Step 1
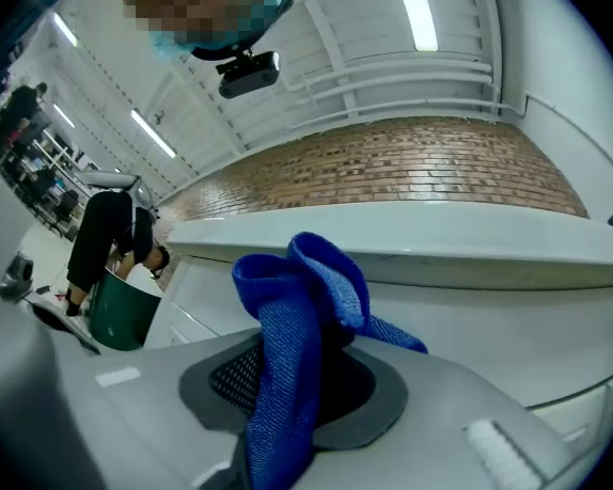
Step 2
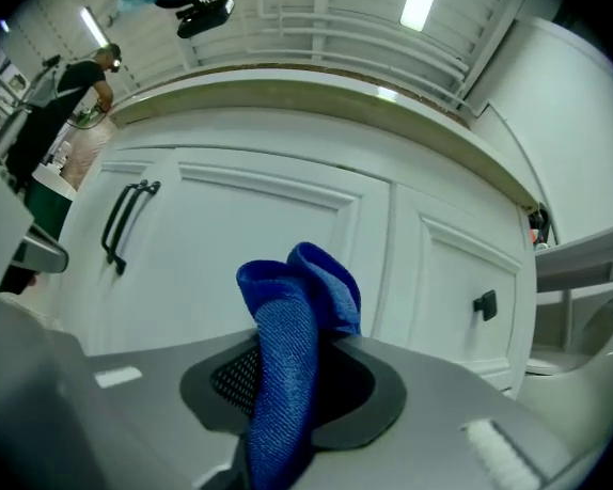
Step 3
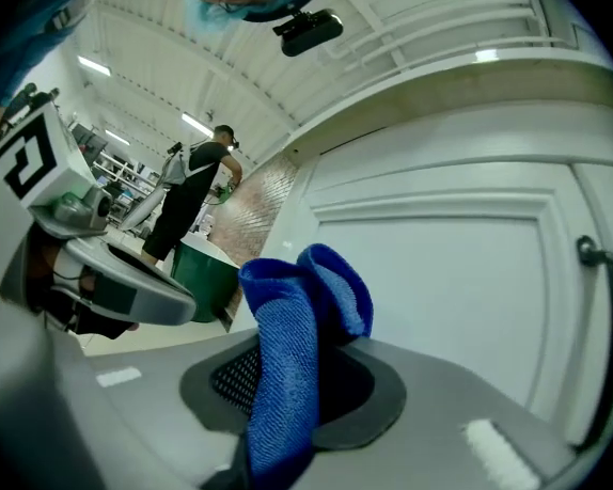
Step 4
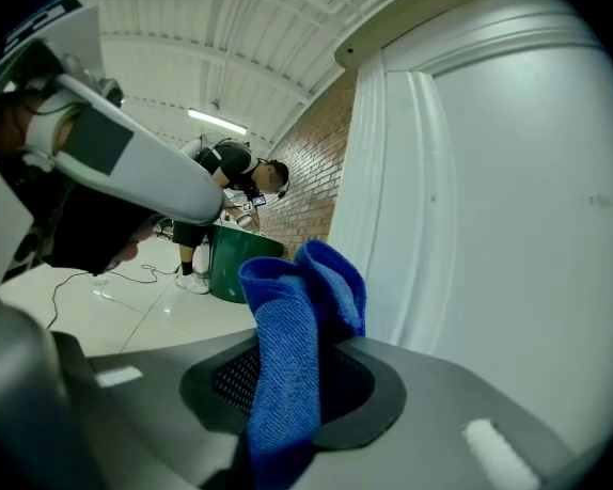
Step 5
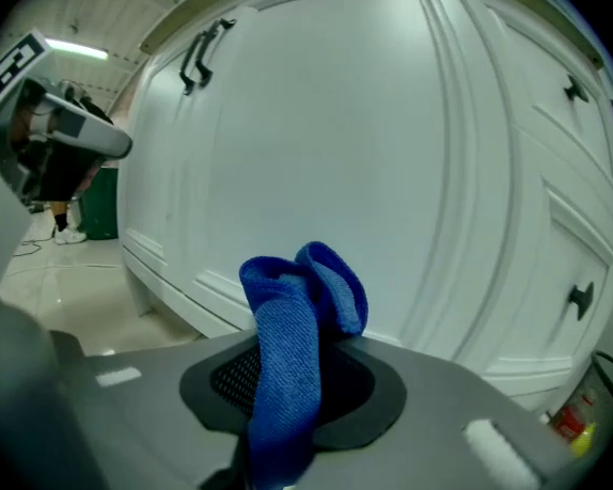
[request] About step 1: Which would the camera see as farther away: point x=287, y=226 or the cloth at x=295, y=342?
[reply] point x=287, y=226
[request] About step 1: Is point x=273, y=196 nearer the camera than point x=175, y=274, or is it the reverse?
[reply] point x=175, y=274
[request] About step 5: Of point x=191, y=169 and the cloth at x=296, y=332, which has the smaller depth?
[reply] the cloth at x=296, y=332
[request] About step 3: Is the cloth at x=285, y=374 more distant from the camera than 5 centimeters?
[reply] yes
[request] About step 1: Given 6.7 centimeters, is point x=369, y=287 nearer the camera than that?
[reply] no
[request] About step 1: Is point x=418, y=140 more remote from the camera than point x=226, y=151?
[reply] no
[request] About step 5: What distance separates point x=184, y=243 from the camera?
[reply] 17.2 centimeters
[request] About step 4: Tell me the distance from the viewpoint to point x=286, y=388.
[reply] 6.6 centimeters
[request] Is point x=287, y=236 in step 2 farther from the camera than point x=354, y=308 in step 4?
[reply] yes
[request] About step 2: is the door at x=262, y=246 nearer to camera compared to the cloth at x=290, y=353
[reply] no
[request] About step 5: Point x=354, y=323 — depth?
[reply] 8.8 centimeters
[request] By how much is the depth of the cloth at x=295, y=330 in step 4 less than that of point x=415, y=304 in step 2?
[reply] 5.1 centimeters
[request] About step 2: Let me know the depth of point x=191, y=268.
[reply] 13.8 centimeters
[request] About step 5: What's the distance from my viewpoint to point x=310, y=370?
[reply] 7.5 centimeters
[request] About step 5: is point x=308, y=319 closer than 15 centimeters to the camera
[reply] yes
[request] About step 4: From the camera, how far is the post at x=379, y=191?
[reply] 11.3 centimeters
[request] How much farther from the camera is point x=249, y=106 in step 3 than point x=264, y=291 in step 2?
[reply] 178.3 centimeters
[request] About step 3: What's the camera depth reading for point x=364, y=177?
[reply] 16.6 centimeters
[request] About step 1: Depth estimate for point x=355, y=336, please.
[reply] 8.2 centimeters
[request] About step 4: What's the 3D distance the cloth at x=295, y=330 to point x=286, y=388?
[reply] 3.2 centimeters
